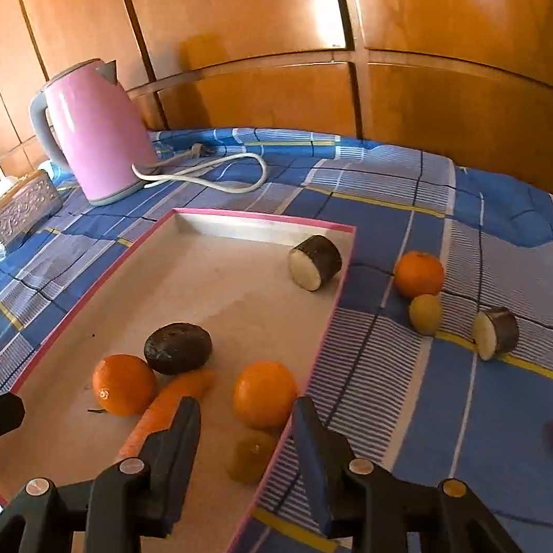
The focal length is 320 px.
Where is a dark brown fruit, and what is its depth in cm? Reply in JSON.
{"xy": [178, 348], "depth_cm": 18.9}
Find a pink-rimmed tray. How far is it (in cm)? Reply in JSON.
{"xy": [86, 305], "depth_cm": 24.1}
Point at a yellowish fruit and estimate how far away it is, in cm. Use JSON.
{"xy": [425, 314], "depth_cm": 18.8}
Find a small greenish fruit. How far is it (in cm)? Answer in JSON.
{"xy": [253, 454], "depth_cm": 14.3}
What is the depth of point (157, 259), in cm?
29.7
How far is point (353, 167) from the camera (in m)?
0.346
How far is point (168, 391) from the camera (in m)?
0.179
